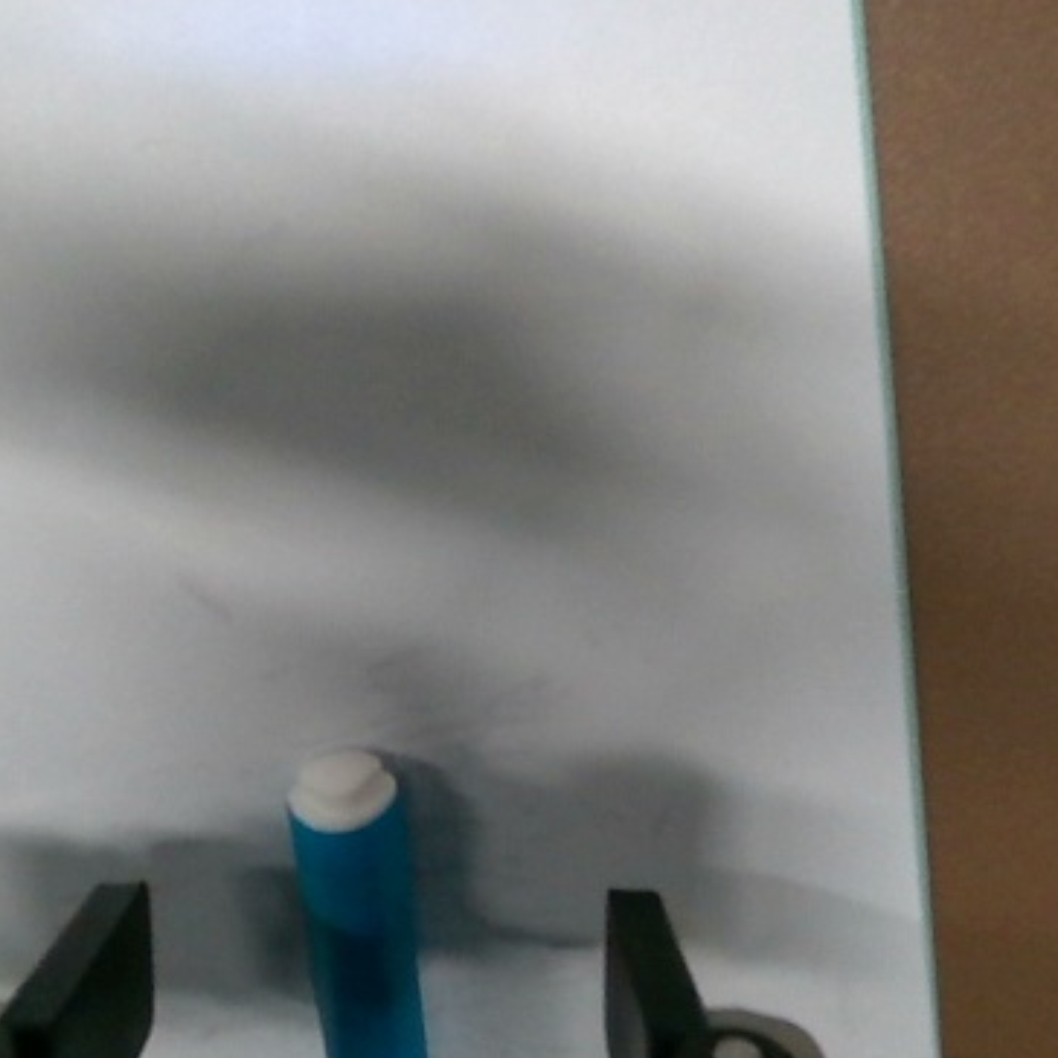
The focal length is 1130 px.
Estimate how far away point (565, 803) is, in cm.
16.7
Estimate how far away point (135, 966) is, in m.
0.150
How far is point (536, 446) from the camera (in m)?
0.152
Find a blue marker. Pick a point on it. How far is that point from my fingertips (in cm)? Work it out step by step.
Where the fingertips would meet: pixel (386, 943), depth ≈ 16.4 cm
Blue marker: pixel (367, 995), depth ≈ 16.2 cm
Ahead = object depth − fingertip depth = 16.2 − 16.4 = -0.2 cm
Right of the fingertips ≈ -0.3 cm
Down from the fingertips ≈ 0.7 cm
Distance = √(ahead² + right² + down²) = √((-0.2)² + (-0.3)² + 0.7²) = 0.8 cm
